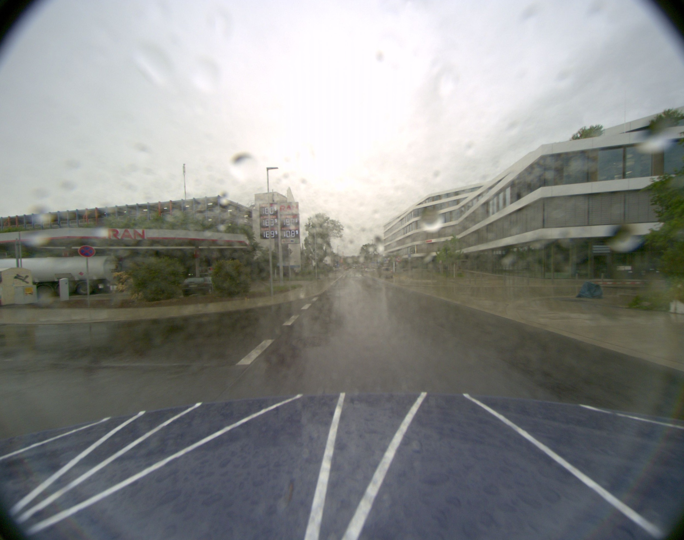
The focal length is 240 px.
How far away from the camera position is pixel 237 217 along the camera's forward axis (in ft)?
153

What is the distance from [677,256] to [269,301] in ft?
50.1

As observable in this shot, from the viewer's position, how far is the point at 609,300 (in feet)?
33.6

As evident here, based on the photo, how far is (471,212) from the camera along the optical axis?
52.5 metres

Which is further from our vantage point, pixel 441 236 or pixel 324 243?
pixel 441 236

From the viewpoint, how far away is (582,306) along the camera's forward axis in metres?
8.95

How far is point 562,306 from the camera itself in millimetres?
9039

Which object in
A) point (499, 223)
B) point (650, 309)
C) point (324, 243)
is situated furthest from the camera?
point (324, 243)

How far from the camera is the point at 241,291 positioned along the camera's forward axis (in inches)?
564

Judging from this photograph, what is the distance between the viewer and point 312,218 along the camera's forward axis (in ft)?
238

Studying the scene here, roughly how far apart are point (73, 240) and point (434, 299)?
27.3 m

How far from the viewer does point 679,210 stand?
320 inches

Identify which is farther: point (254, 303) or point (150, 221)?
point (150, 221)

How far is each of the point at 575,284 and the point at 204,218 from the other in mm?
53005

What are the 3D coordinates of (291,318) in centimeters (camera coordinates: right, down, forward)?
(-190, 168, 876)

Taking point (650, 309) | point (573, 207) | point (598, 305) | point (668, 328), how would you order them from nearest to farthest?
point (668, 328), point (650, 309), point (598, 305), point (573, 207)

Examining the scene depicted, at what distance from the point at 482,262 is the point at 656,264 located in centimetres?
4779

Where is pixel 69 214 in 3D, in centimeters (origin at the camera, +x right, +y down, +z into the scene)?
(-5713, -1211, 5016)

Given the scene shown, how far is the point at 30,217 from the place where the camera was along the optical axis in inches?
2106

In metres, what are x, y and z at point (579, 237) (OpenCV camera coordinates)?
(23.31, -3.43, 23.75)

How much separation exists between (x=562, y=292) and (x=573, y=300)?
4.39 metres

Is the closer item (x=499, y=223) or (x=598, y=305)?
(x=598, y=305)

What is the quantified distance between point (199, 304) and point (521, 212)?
35445 mm
